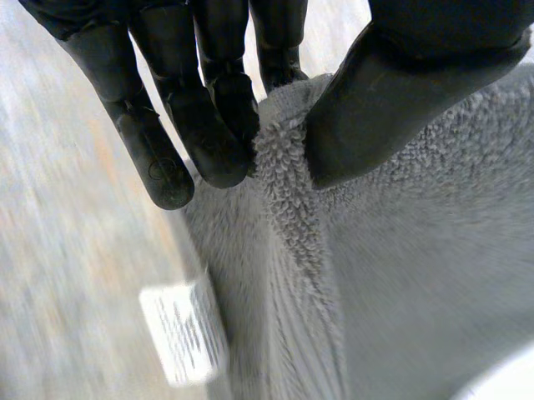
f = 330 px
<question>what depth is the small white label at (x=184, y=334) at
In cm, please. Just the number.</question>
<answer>48.5</answer>
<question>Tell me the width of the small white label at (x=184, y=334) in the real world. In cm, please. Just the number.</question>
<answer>10.2</answer>
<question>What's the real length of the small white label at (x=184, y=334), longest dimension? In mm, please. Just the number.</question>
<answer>147</answer>
